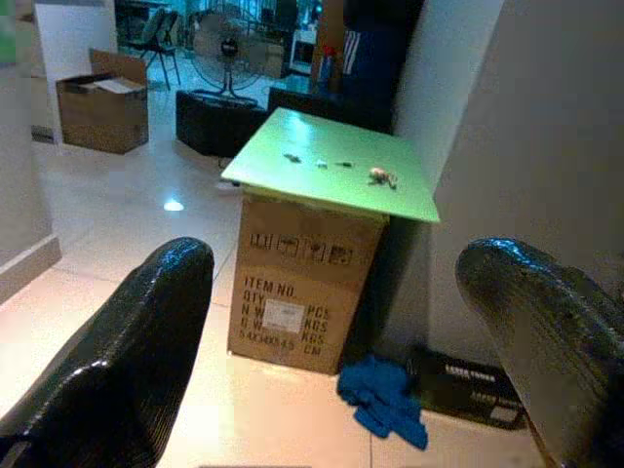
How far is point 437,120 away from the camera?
0.98m

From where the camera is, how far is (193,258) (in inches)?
3.51

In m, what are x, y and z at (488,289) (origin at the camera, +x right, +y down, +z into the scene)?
(0.041, 0.014, 0.092)

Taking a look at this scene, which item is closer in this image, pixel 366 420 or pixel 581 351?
pixel 581 351

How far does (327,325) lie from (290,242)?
24.8 centimetres

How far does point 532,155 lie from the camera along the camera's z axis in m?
0.82

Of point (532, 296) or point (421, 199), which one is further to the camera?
point (421, 199)

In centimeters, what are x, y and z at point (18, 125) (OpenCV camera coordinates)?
(-79.7, -28.4, 107.4)

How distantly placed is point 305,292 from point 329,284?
0.06m

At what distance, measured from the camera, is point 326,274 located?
0.91m

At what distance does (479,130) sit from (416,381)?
0.64m

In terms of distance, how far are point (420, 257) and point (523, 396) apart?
0.90 metres

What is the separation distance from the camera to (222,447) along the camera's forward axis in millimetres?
853

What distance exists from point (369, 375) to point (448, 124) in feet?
2.18

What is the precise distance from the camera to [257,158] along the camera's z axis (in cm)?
88.8

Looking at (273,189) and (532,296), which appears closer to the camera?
(532,296)

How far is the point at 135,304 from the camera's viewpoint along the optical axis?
67 mm

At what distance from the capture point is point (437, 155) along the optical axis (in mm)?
922

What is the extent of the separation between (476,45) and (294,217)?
51.7cm

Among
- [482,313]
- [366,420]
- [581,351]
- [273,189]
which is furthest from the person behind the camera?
[366,420]

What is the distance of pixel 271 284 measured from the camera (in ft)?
3.06

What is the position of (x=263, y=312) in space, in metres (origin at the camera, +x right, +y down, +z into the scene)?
(-0.118, 0.203, 0.975)

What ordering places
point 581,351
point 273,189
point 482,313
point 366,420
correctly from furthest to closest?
point 366,420
point 273,189
point 482,313
point 581,351
